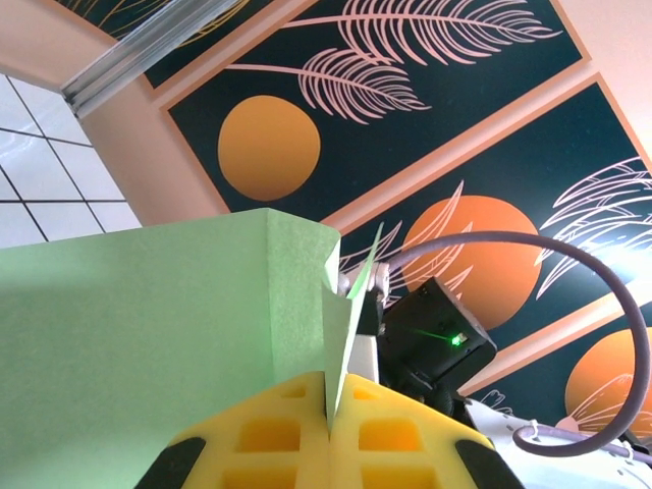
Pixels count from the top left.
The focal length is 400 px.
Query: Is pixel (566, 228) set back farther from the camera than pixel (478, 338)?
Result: Yes
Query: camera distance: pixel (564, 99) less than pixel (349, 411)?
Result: No
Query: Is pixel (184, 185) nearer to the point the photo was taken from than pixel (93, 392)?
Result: No
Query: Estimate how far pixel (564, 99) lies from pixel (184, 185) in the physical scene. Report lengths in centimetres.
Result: Around 64.6 centimetres
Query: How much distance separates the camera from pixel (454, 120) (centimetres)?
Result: Around 65.2 centimetres
